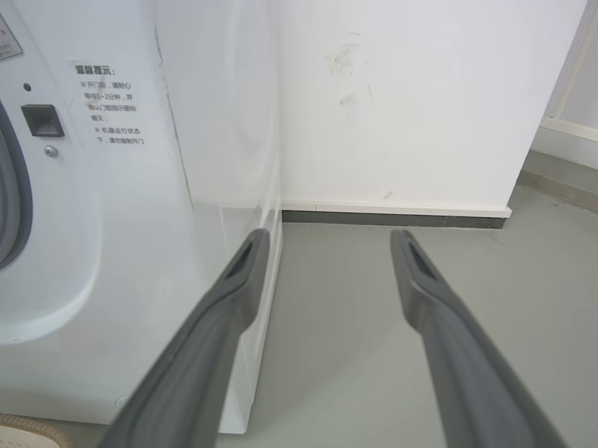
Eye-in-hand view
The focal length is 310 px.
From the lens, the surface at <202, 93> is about 24.1 centimetres away.
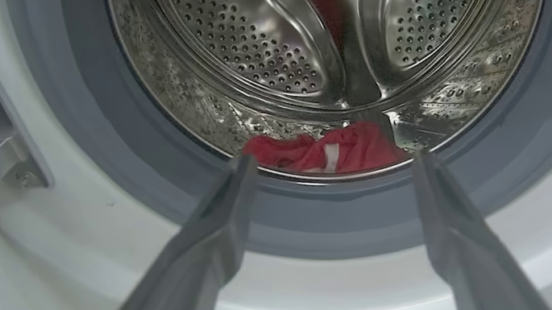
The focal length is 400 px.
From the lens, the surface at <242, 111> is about 65.5 centimetres away.
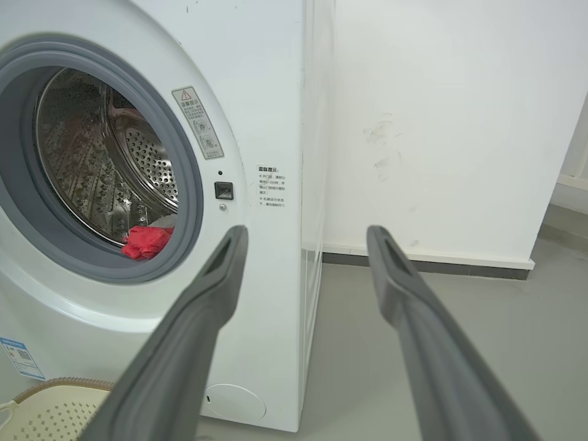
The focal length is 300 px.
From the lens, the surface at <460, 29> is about 73.3 centimetres away.
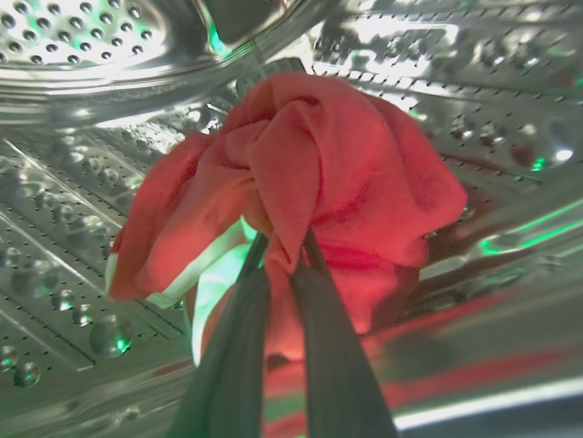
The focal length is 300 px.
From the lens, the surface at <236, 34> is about 28.3 centimetres away.
